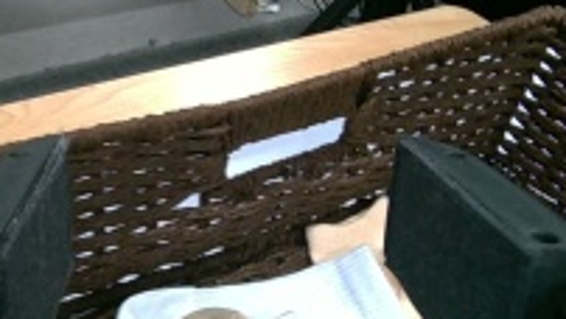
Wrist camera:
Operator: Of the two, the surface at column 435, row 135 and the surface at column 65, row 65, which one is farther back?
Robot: surface at column 65, row 65
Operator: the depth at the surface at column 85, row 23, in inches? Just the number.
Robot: 65.3
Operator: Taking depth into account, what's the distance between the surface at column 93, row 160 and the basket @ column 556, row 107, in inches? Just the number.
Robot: 11.6
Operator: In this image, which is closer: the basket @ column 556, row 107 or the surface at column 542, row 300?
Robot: surface at column 542, row 300
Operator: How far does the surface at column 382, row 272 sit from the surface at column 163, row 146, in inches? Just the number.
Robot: 5.4
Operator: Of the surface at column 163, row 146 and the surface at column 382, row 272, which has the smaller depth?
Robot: surface at column 163, row 146
